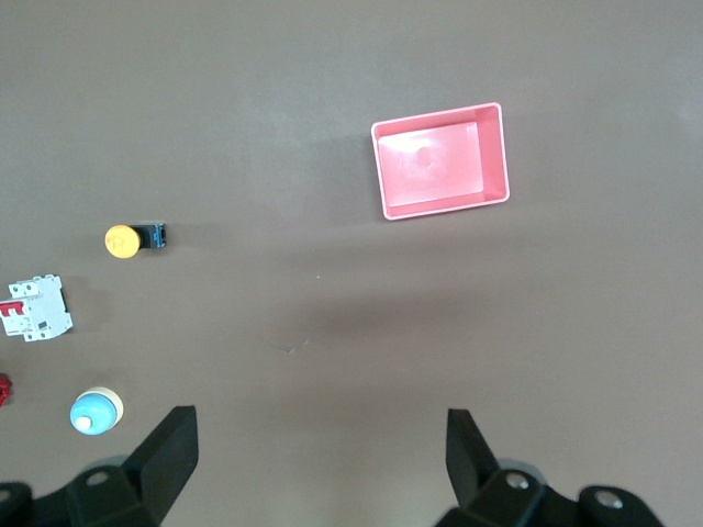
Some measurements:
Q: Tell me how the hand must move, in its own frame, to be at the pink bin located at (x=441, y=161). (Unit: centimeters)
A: 12.5 centimetres to the right, 14.6 centimetres up and 39.5 centimetres forward to reach the pink bin located at (x=441, y=161).
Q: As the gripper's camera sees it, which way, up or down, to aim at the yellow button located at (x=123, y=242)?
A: It has to go up to point at the yellow button located at (x=123, y=242).
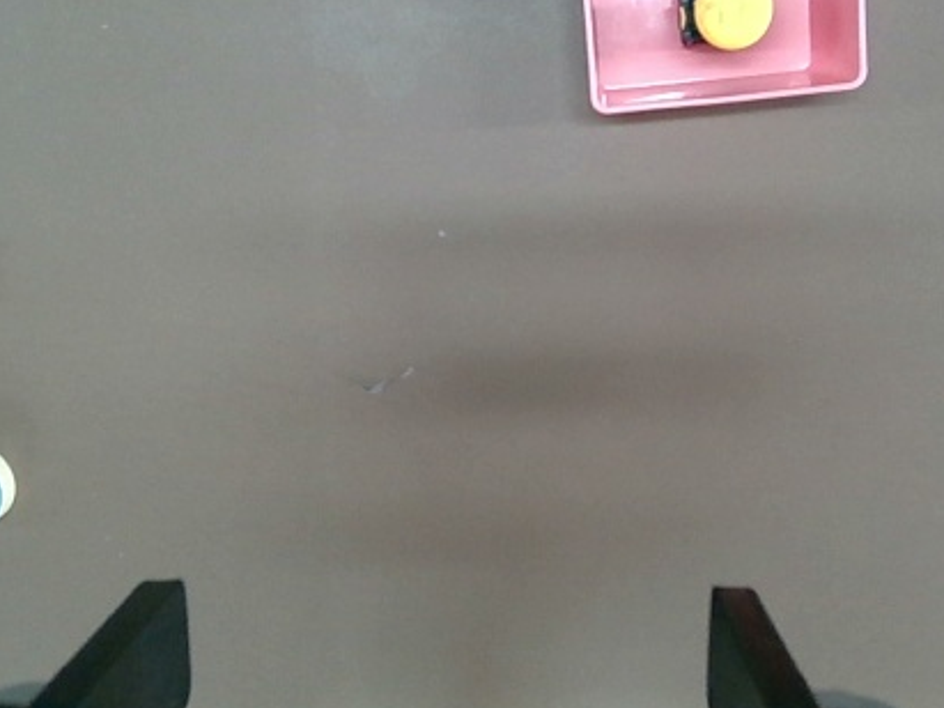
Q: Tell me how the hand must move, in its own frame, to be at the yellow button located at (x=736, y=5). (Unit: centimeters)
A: 12.4 centimetres to the right, 16.6 centimetres up and 30.0 centimetres forward to reach the yellow button located at (x=736, y=5).
